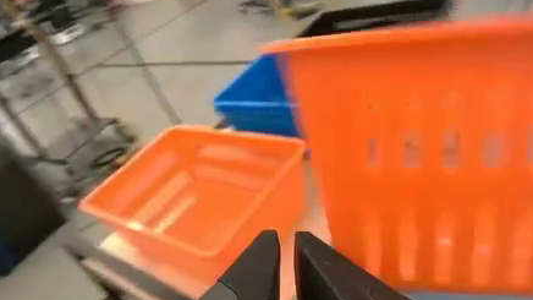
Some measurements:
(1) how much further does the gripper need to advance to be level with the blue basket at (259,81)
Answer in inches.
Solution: 12.7
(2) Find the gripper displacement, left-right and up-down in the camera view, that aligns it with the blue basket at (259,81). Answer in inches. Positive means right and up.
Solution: [-0.3, 0.3]
